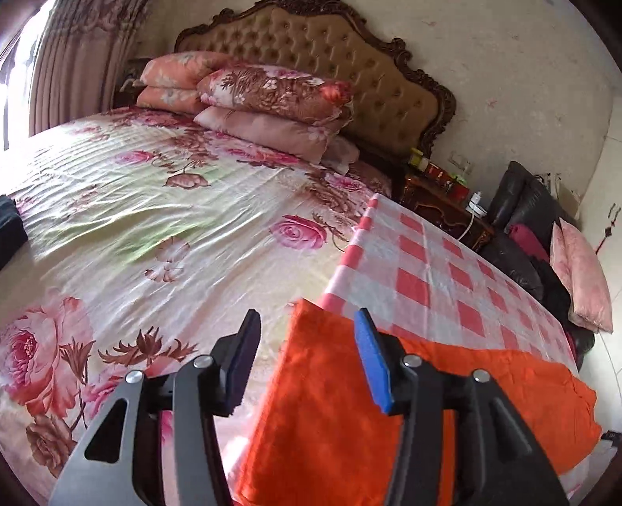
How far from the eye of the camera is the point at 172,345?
263mm

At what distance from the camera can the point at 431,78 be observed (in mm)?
972

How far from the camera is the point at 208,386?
65 millimetres

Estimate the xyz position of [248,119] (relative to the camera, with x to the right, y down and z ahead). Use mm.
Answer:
(-260, -556, 881)

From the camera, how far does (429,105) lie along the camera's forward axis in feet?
3.477

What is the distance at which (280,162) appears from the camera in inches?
33.97

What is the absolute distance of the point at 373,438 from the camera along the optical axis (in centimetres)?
14.1

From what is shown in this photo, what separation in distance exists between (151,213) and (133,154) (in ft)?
1.264

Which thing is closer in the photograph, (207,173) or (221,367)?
(221,367)

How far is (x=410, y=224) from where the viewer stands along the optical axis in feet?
1.607

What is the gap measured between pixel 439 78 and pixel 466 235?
94.0cm

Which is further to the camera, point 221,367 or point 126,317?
point 126,317

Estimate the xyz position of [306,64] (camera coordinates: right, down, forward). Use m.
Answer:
(-0.024, -1.137, 1.142)

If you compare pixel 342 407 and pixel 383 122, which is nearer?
pixel 342 407

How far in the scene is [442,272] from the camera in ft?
1.250

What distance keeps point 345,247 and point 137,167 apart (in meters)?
0.628

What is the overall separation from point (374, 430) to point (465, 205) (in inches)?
49.34
